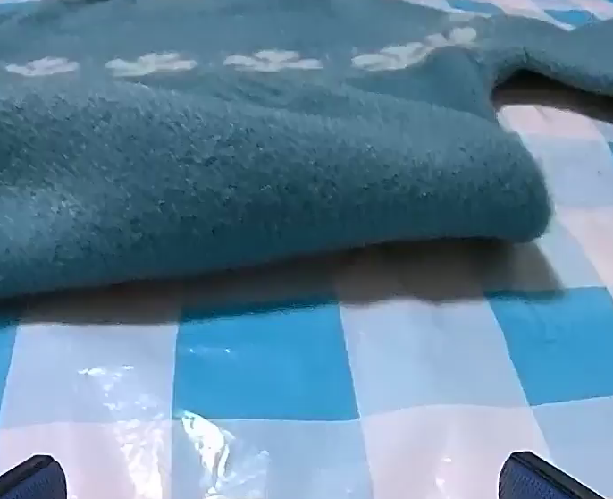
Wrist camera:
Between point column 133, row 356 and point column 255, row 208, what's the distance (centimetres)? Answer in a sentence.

The Euclidean distance from point column 133, row 356 to point column 255, row 208 measures 5.9cm.

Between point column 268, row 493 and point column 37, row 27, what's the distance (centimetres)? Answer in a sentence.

The Euclidean distance from point column 268, row 493 to point column 37, row 27 measures 41.4cm.

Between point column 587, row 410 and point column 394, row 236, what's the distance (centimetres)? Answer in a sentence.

The Euclidean distance from point column 587, row 410 to point column 394, row 236 measures 8.4cm.

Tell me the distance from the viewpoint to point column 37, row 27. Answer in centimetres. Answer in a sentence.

The camera is separated from point column 37, row 27 by 45.0cm.

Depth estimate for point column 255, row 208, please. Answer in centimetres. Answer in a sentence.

The range from the camera to point column 255, row 208 is 20.4cm.

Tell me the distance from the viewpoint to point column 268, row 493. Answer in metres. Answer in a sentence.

Point column 268, row 493 has a depth from the camera of 0.163m.

